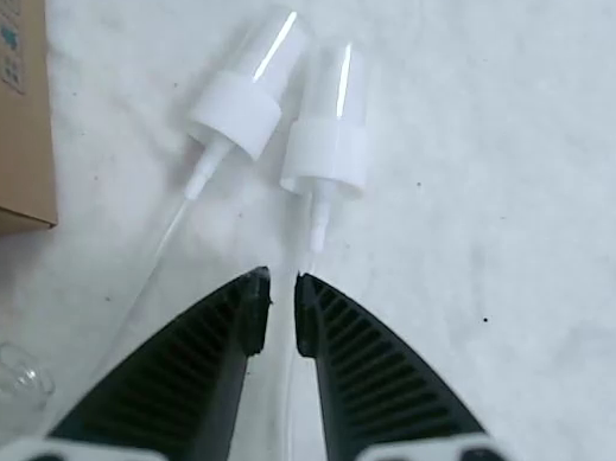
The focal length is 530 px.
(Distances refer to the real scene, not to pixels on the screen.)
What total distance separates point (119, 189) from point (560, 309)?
0.443 feet

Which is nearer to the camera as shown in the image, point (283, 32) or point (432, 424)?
point (432, 424)

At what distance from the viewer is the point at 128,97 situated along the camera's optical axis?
164mm

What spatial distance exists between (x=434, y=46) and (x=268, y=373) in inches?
4.43

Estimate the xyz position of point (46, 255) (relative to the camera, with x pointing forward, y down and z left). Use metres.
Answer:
(0.157, 0.007, 0.076)

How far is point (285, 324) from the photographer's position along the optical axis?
15.5cm

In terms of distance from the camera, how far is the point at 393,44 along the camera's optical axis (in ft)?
0.553

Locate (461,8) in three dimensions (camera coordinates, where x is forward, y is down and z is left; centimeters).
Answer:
(17.1, -7.1, -4.9)

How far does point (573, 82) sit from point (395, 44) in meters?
0.057

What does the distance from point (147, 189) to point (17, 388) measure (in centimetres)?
6.6

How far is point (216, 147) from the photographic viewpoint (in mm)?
155

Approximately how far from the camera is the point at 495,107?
0.166 metres

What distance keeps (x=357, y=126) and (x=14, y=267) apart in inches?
4.28

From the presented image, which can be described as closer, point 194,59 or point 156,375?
point 156,375

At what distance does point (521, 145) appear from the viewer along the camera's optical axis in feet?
0.539

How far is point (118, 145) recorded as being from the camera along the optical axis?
16.2cm

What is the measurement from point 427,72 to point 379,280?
0.219ft

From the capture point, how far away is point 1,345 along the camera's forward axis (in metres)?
0.152

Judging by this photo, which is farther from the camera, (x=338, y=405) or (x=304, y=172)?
(x=304, y=172)

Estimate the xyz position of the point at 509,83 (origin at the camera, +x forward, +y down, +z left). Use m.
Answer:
(0.167, -0.046, -0.063)

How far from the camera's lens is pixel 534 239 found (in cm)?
16.0
